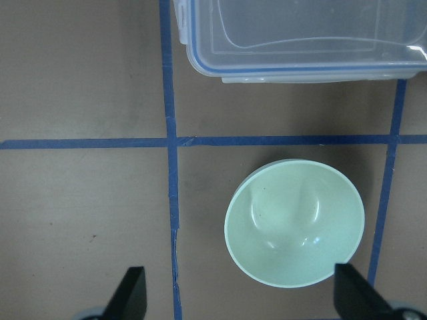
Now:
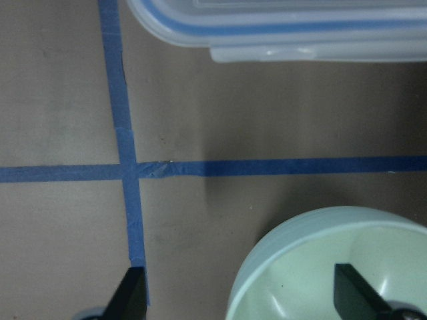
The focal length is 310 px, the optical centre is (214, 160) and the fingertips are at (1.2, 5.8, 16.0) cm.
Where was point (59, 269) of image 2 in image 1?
[126, 202]
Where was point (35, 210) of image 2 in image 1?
[117, 164]
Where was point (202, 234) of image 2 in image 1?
[212, 181]
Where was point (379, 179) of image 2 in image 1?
[314, 148]
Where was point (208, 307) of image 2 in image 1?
[215, 229]
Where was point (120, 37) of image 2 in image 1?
[172, 68]
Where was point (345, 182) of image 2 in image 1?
[294, 150]
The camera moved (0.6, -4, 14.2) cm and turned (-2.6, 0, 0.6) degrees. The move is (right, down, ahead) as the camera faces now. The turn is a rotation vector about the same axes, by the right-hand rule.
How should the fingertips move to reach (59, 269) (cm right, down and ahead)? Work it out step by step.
In image 1: (126, 202)
Lens distortion: small
Without the rotation = (126, 202) rotated by (2.6, 0, -0.6) degrees = (127, 189)
Disparity in y = 189 - 269 = -80 px
Pixels from centre = 189 - 160 = 29 px
Depth = (focal length * move down - pixels from centre * move ahead) / disparity = (310 * (-4) - 29 * 14.2) / (-80) = (-1240 - 411.8) / (-80) = -1651.8 / (-80) = 20.6 cm
Right of the camera = (x - centre x) * depth / focal length = (59 - 214) * 20.6 / 310 = -10.3 cm
Down from the camera = (y - centre y) * depth / focal length = (269 - 160) * 20.6 / 310 = 7.2 cm
Offset = (right, down, depth) - fingertips = (-10.3, 7.2, 20.6) - (1.2, 5.8, 16.0) = (-11.5, 1.4, 4.6) cm
Between the fingers? no
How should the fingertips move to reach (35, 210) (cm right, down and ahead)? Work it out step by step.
In image 1: (117, 164)
Lens distortion: small
Without the rotation = (117, 164) rotated by (2.6, 0, -0.6) degrees = (117, 151)
Disparity in x = 117 - 35 = 82 px
Pixels from centre = 117 - 214 = -97 px
Depth = (focal length * move right - pixels from centre * move ahead) / disparity = (310 * 0.6 - (-97) * 14.2) / 82 = (186 - (-1377.4)) / 82 = 1563.4 / 82 = 19.1 cm
Right of the camera = (x - centre x) * depth / focal length = (35 - 214) * 19.1 / 310 = -11.0 cm
Down from the camera = (y - centre y) * depth / focal length = (210 - 160) * 19.1 / 310 = 3.1 cm
Offset = (right, down, depth) - fingertips = (-11.0, 3.1, 19.1) - (1.2, 5.8, 16.0) = (-12.2, -2.7, 3.1) cm
Between the fingers? no
